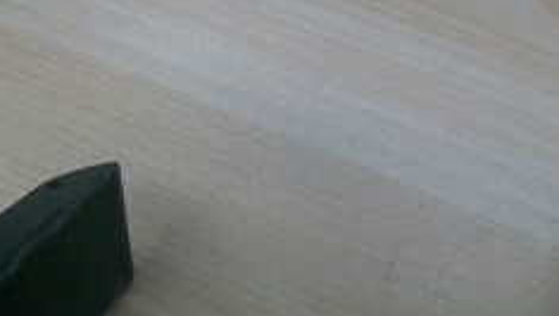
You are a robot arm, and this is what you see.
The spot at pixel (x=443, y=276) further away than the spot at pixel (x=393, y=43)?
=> nope
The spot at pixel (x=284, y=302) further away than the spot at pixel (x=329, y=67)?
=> nope
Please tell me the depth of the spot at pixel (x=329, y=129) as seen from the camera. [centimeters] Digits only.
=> 11.2
